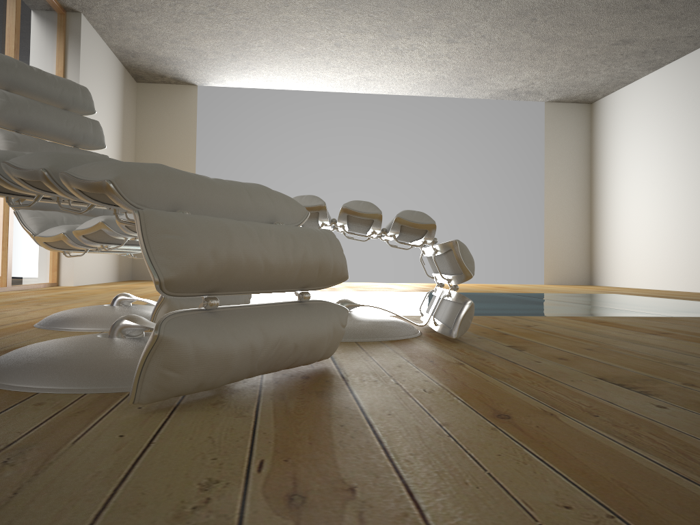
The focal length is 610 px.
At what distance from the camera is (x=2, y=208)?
14.1 feet

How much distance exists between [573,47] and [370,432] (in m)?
6.18

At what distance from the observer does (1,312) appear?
8.50ft

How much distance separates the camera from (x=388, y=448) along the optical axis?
29.0 inches

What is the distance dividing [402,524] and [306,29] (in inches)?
225

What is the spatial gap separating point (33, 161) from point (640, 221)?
7153mm

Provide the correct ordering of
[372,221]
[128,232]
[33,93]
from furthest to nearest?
[33,93]
[128,232]
[372,221]

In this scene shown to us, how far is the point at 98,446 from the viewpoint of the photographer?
73 centimetres

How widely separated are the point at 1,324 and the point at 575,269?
7.34 meters

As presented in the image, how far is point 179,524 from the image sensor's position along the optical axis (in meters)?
0.51

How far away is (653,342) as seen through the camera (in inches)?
72.9

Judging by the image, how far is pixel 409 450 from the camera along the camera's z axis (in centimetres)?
73

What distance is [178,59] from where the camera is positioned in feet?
21.8

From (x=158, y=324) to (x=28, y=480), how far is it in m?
0.30

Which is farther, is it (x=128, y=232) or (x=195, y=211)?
(x=128, y=232)

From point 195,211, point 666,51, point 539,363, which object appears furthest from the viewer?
point 666,51

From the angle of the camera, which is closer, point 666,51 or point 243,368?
point 243,368

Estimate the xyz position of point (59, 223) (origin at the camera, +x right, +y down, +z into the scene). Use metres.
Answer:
(-0.99, -0.07, 2.06)

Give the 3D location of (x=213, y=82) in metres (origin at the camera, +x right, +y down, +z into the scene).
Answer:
(-1.68, -1.99, 7.46)

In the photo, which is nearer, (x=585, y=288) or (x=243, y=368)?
(x=243, y=368)

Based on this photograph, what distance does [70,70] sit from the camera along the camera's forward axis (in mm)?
5404

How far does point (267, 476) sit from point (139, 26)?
19.4 feet

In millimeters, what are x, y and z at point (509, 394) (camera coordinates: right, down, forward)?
(279, 262, 1061)
